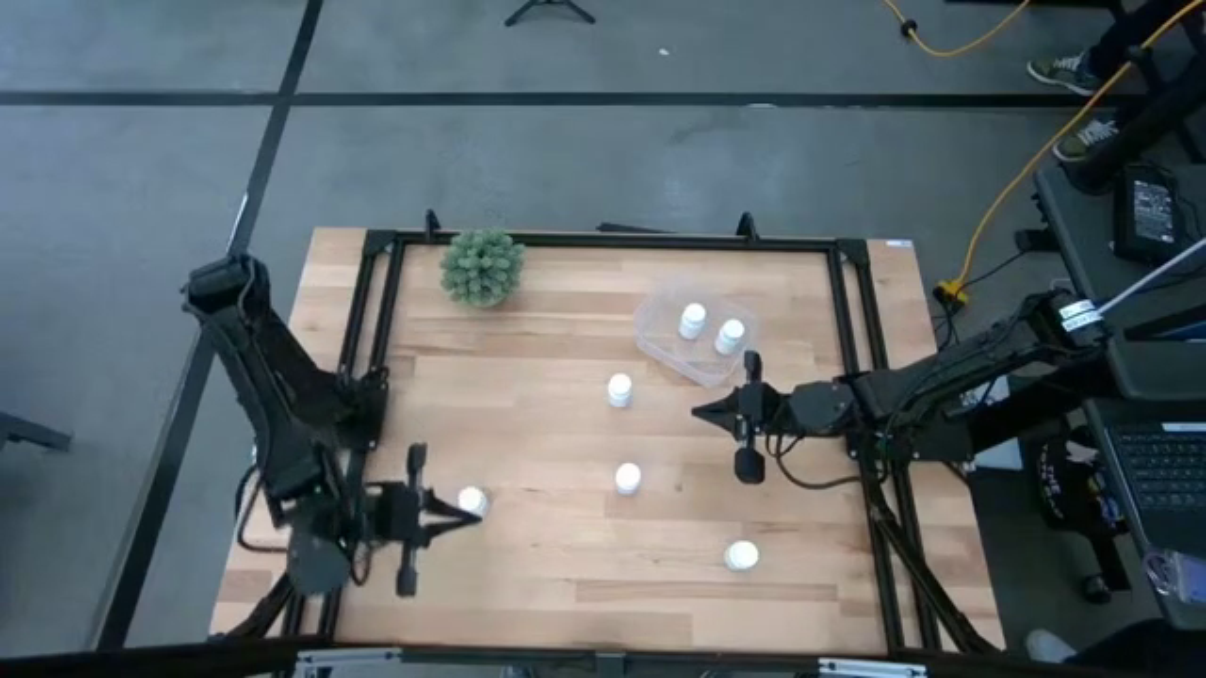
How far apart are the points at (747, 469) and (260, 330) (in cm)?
67.1
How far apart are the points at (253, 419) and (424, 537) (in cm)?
24.1
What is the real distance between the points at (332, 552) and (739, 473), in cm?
51.1
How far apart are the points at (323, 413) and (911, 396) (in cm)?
83.1
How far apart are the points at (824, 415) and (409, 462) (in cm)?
52.1
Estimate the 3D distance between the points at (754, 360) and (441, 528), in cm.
48.6
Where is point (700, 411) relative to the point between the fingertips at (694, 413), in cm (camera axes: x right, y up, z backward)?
0.7, 0.4, 0.7
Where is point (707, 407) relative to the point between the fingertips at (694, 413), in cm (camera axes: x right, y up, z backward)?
1.7, 1.0, 1.4
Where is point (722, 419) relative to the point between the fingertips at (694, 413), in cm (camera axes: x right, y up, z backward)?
3.6, -0.4, 3.4
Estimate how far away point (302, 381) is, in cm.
86.6
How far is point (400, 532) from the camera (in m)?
0.67
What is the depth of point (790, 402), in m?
0.83
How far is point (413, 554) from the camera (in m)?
0.74
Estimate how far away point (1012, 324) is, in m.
0.72
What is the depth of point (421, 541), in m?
0.73
